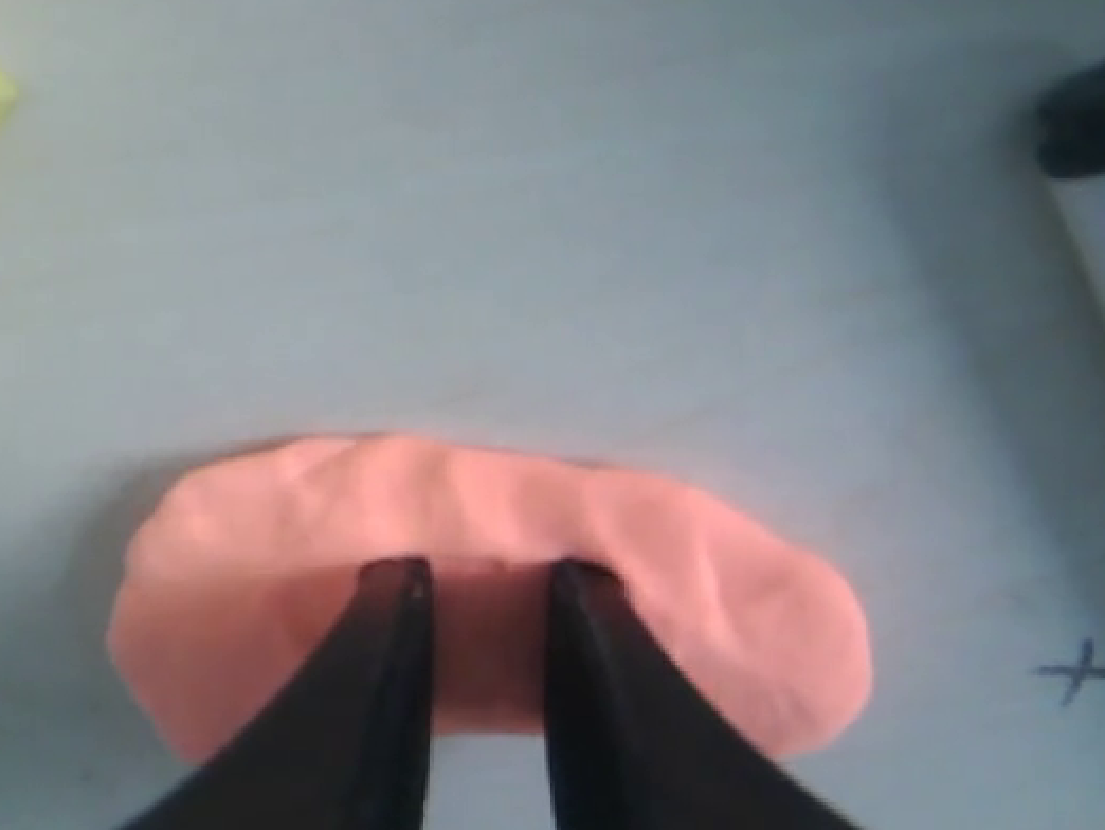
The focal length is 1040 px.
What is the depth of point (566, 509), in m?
0.115
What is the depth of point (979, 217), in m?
0.106
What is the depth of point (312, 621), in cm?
12.0
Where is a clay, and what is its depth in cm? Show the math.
Location: (242, 568)
Edges: (487, 450), (490, 732)
Size in the image = sqrt((490 - 487)^2 + (732 - 450)^2) = 282 px
Physical size: about 3.4 cm
Distance from the camera = focal length * physical size / size in the image = 1040 * 3.4 / 282 = 12.5 cm
